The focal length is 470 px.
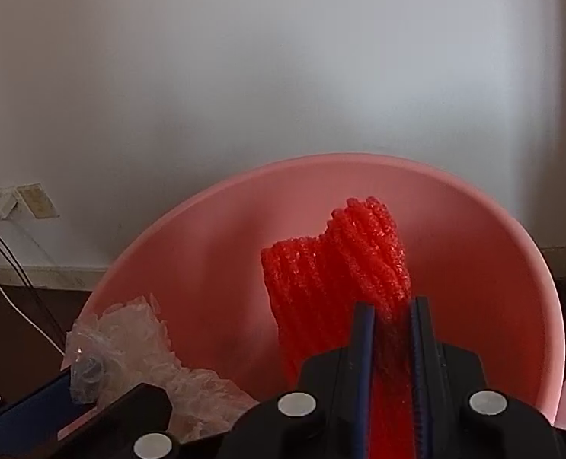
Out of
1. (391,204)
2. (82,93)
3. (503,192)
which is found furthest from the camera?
(82,93)

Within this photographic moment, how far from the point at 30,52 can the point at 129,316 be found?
69.0 cm

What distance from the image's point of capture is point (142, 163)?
76.7 cm

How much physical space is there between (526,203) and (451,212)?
1.606 feet

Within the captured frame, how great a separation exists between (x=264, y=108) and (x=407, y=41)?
8.52 inches

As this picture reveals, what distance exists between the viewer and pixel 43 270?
111.7 centimetres

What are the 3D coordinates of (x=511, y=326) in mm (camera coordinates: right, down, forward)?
(94, 42, 177)

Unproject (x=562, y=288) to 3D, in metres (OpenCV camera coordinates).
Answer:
(0.446, 0.104, 0.662)

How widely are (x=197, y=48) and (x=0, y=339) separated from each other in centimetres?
99.0

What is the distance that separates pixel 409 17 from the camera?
484mm

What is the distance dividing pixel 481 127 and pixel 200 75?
0.39m

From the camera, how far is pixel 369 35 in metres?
0.51

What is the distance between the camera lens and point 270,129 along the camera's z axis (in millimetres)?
652

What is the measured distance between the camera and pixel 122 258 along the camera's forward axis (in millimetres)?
251

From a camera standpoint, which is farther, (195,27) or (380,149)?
(380,149)

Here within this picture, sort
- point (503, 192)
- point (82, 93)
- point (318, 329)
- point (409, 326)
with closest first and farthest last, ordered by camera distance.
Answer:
point (409, 326) → point (318, 329) → point (503, 192) → point (82, 93)

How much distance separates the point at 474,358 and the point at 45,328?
1152mm

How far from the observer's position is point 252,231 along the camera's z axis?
0.28 metres

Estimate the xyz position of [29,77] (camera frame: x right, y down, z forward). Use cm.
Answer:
(-45.5, -24.5, 70.2)

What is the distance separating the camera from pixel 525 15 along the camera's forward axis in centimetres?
43.7

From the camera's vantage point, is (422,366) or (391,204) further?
(391,204)

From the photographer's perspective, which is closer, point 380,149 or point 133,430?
point 133,430

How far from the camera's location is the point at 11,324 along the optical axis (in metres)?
1.11
